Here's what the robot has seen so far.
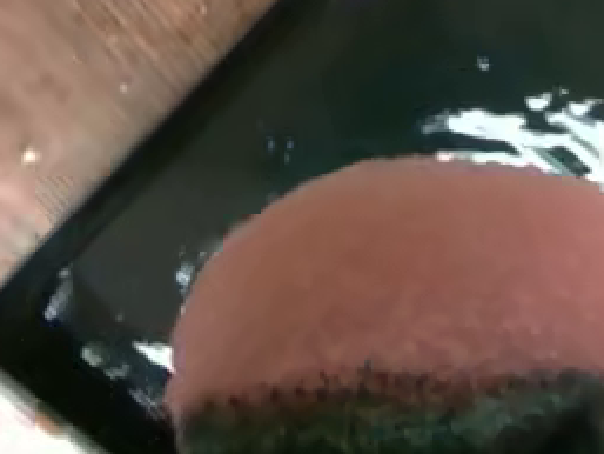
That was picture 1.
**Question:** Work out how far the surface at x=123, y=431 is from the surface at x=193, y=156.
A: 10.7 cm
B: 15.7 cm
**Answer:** A

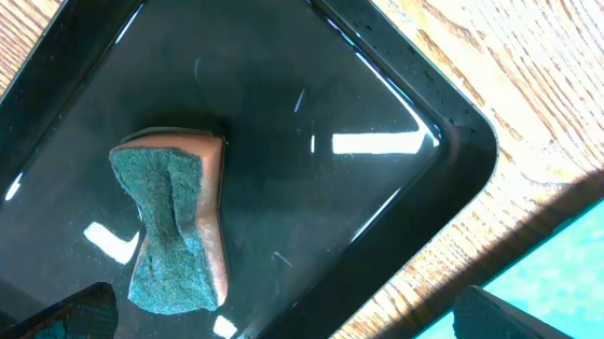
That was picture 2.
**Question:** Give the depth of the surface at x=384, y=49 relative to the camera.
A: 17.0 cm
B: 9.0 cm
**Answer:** A

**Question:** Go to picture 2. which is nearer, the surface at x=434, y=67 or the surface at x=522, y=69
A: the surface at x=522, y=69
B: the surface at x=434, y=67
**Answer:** B

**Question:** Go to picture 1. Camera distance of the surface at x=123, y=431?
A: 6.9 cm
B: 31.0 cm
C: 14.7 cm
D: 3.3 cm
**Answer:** B

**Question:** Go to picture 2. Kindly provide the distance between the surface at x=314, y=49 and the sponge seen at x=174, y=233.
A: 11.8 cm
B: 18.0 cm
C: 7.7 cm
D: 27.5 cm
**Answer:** A

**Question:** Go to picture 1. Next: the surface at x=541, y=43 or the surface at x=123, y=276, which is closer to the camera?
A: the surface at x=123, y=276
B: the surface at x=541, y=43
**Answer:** B

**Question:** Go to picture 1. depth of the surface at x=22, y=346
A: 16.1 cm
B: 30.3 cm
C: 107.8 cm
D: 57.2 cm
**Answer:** B

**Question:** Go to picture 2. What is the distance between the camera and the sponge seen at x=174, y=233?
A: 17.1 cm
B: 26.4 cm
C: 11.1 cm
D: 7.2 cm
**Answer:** A

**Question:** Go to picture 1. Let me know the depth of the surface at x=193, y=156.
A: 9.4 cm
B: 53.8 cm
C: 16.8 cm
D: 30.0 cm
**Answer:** D

